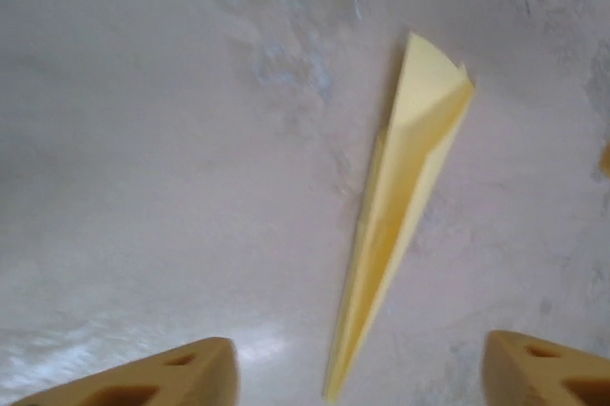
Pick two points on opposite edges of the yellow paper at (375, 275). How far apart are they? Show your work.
Actual size ≈ 20.7 cm
Edge pixels: (336, 400), (444, 55)
Apparent size = √((444 − 336)² + (400 − 55)²) = 362 px
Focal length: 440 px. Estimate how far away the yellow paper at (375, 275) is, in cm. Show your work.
Distance from the camera = focal length × actual size / apparent size = 440 × 20.7 / 362 = 25.2 cm
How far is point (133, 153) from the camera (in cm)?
15.2
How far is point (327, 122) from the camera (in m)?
0.210
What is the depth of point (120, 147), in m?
0.150
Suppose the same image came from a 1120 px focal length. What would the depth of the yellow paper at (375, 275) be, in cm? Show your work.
Distance from the camera = focal length × actual size / apparent size = 1120 × 20.7 / 362 = 64.0 cm
